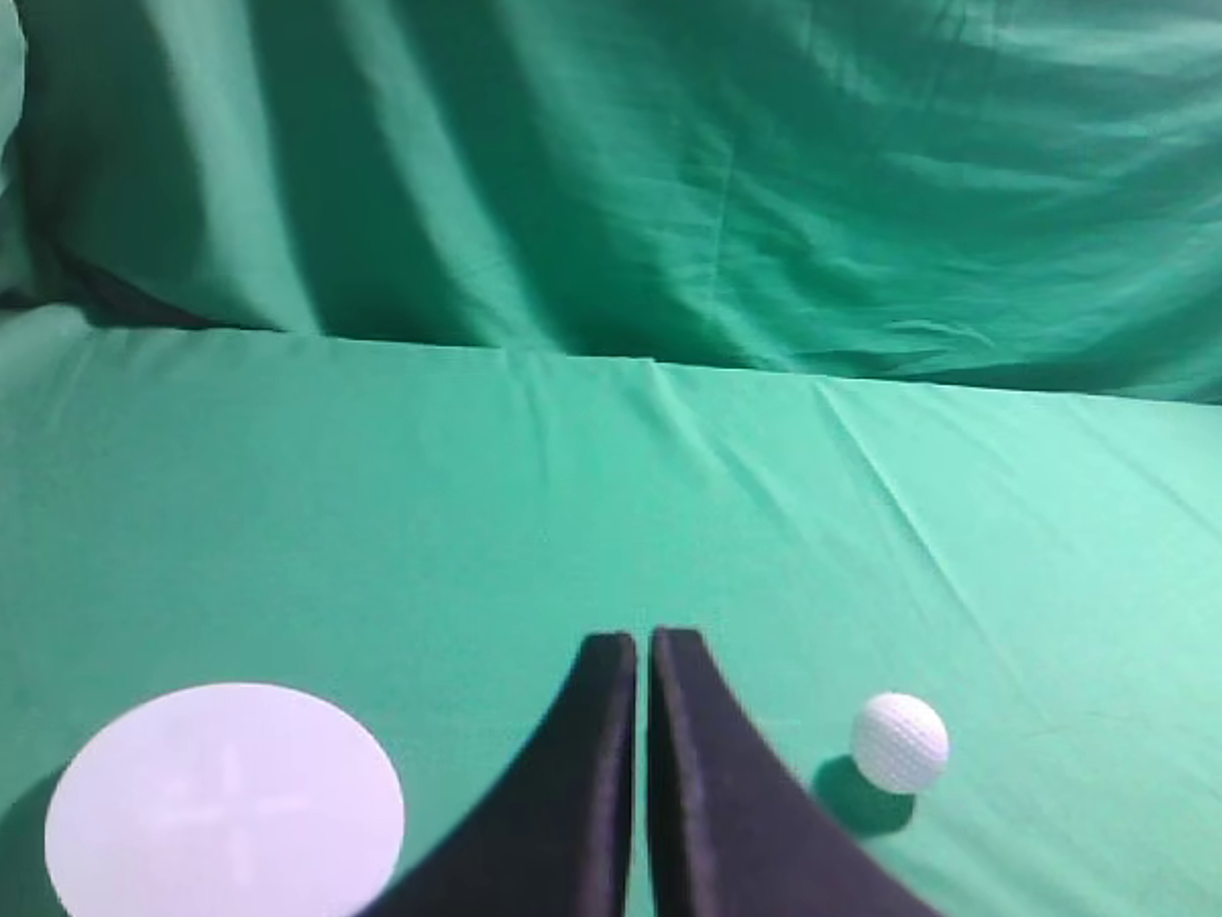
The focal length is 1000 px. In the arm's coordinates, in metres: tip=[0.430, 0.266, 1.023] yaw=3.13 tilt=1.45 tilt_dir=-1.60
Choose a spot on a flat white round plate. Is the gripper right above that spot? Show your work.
Flat white round plate: pixel (227, 820)
Where the gripper would land: below the picture
Offset right in the picture ≈ -0.109 m
Offset up in the picture ≈ 0.160 m
Picture right, in the arm's axes = (cos(yaw), sin(yaw)) = (cos(3.13), sin(3.13)) = (-1.000, 0.012)
Picture up, in the arm's axes = (-sin(yaw), cos(yaw)) = (-0.012, -1.000)
Move = offset right * picture right + offset up * picture up = -0.109 * (-1.000, 0.012) + 0.160 * (-0.012, -1.000) = (0.107, -0.161) m
Goal = tip + move = (0.430, 0.266) + (0.107, -0.161) = (0.537, 0.105) m
Length of the move = sqrt(0.107^2 + (-0.161)^2) = 0.193 m
Lined up (within 0.02 m)? 0.193 >= 0.02, so no
